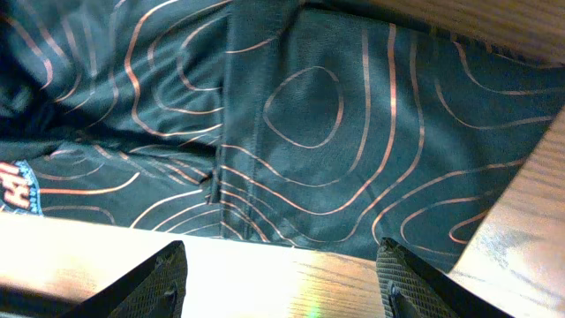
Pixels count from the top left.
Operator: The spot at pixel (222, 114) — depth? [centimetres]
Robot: approximately 16.1cm
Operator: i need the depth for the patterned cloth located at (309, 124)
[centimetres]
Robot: approximately 16.0cm
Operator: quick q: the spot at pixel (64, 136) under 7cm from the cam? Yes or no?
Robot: no
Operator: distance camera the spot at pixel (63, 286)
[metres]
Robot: approximately 0.259m
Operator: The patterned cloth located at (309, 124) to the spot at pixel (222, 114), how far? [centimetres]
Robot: approximately 4.9cm
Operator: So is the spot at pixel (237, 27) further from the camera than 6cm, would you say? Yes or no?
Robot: yes
